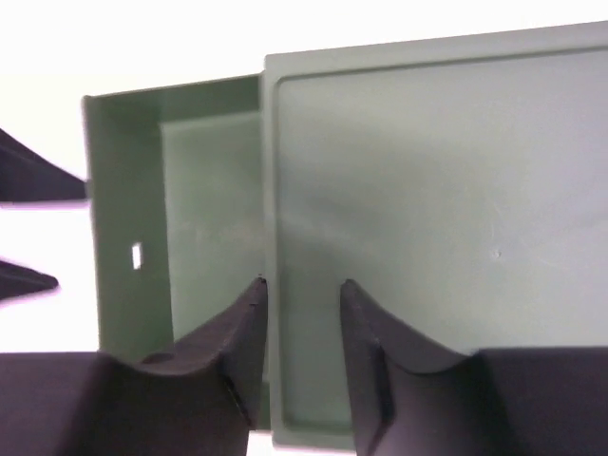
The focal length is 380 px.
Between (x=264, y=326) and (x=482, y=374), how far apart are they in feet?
0.34

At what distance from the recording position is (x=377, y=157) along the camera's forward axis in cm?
16.4

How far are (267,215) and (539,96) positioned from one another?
12.4cm

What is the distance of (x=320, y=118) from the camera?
16.8 cm

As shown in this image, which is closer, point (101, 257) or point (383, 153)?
point (383, 153)

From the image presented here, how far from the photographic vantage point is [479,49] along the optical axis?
15.2 cm

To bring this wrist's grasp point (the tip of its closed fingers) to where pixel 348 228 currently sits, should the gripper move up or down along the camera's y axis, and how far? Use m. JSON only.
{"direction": "up", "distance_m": 0.023}

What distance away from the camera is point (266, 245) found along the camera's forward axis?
173mm

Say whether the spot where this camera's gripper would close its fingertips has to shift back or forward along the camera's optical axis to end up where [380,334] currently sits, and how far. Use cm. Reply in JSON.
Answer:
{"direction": "back", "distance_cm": 6.0}

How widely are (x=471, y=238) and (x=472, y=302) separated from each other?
27 millimetres

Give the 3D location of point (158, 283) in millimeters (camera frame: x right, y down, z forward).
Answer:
(-106, 35, 258)

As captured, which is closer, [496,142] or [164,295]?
[496,142]

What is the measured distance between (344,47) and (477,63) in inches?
2.23

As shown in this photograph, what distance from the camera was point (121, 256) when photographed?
0.730ft

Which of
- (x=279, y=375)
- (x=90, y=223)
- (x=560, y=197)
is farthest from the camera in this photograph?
(x=90, y=223)

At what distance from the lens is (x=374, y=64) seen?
0.528 ft

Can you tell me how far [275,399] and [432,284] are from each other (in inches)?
3.52

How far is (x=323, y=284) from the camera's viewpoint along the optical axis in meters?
0.17

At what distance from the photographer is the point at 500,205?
0.508ft

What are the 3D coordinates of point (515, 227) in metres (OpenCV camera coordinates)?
(0.085, -0.002, 0.154)

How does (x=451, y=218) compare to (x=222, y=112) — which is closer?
(x=451, y=218)

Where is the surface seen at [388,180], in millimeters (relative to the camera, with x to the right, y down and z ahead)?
(34, -23, 163)

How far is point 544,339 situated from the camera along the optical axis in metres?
0.15

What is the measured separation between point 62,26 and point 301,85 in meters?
0.30

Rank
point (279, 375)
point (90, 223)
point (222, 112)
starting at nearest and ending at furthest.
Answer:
1. point (279, 375)
2. point (90, 223)
3. point (222, 112)

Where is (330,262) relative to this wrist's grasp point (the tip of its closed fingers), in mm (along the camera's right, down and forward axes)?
(11, -8, 20)

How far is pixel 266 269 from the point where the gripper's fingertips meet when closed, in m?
0.03
